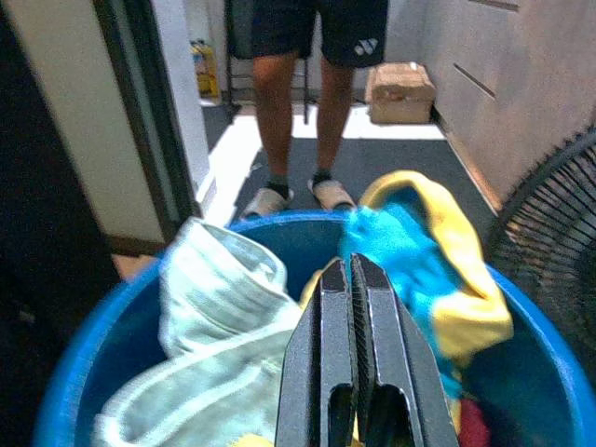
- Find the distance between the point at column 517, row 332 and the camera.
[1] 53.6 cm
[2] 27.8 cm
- 2
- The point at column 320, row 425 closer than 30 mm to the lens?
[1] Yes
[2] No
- 2
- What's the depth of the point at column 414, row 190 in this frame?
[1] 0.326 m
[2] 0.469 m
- 1
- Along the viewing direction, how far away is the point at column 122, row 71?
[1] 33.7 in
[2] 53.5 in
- 1
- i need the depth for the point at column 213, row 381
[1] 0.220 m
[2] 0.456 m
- 1
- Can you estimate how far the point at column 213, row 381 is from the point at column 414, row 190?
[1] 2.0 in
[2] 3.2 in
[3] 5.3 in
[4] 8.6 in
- 4
